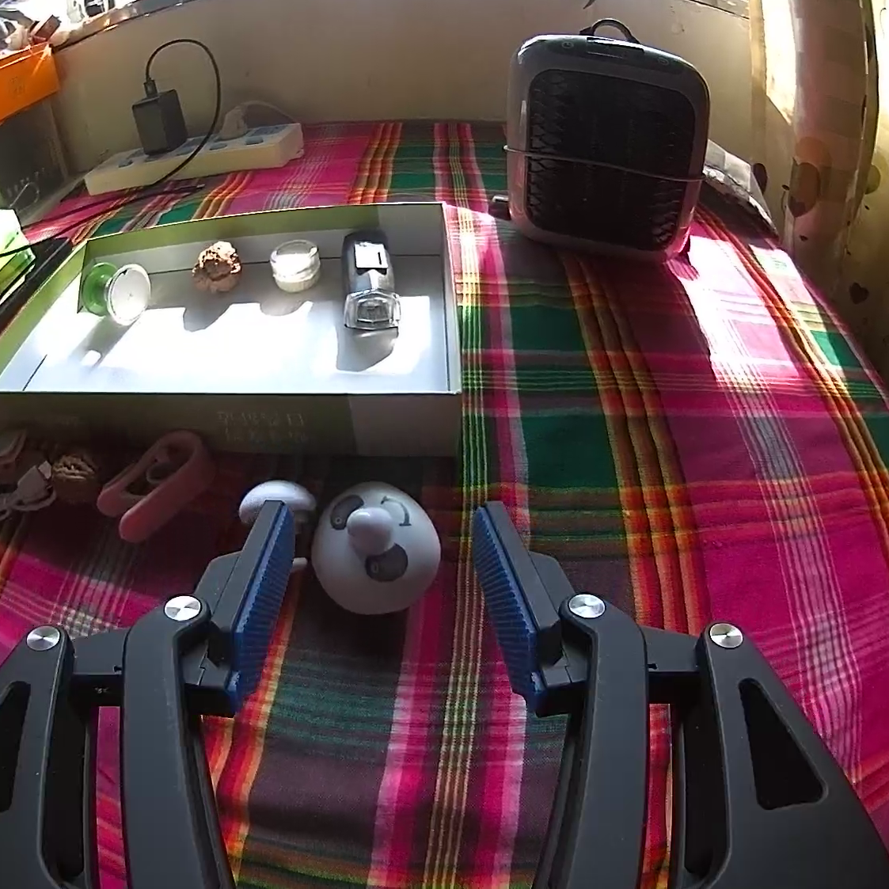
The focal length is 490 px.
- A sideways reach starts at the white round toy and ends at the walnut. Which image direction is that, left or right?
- left
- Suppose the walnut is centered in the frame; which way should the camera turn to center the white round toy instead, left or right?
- right
